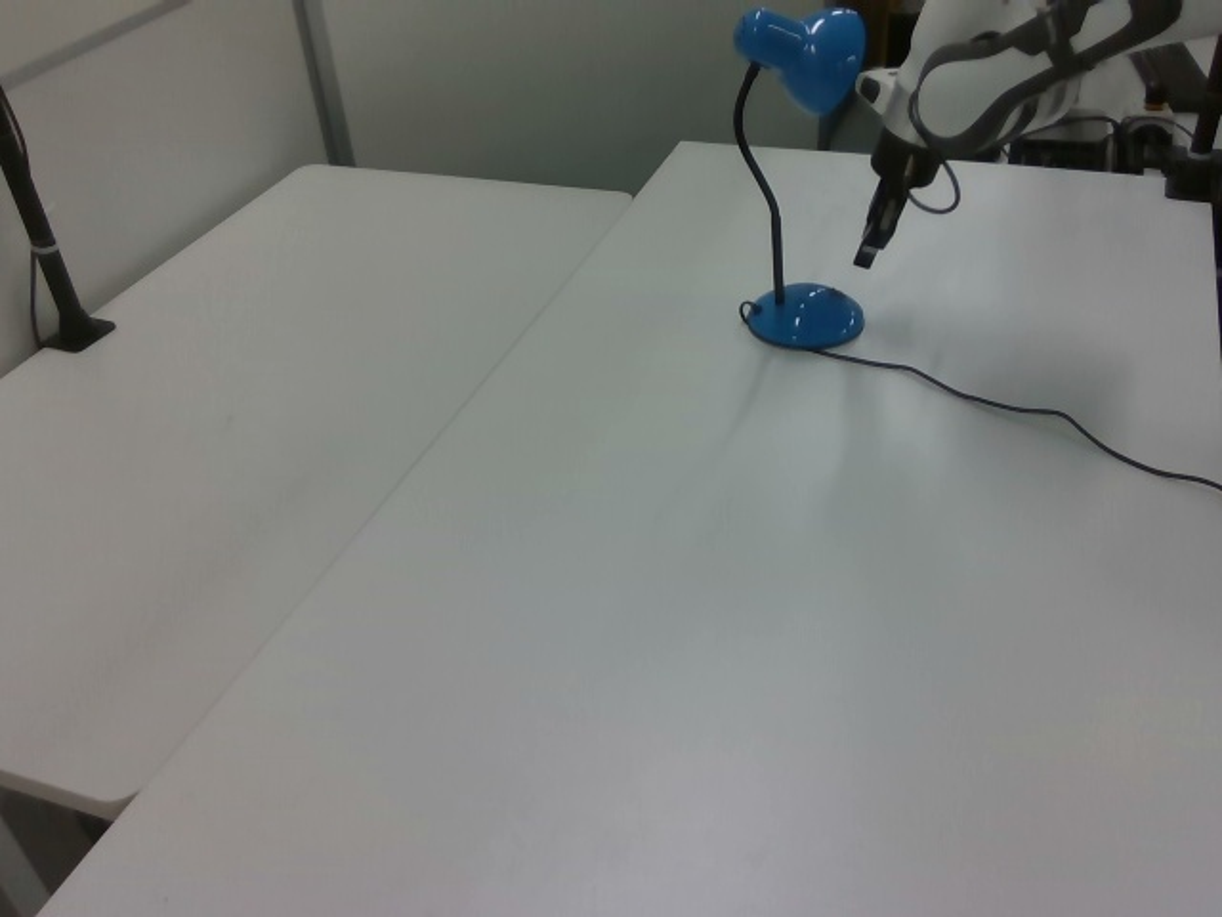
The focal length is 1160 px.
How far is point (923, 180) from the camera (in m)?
1.275
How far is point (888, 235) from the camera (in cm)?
129.7
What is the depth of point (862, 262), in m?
1.380
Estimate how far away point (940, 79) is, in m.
1.083
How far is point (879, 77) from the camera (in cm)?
126.8
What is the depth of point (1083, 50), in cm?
99.4
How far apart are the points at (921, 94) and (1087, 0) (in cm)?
16.8
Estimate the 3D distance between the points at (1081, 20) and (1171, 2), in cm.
7.0
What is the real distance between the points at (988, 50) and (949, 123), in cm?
7.0
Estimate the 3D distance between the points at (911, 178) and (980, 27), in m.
0.177
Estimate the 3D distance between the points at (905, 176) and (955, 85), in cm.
20.1
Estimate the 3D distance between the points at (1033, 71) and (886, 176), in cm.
26.4
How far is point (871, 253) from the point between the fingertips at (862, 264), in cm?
3.1
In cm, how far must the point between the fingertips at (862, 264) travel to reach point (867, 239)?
7.3
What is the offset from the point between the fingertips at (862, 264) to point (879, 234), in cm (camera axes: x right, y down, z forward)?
-0.1, -1.8, -9.6
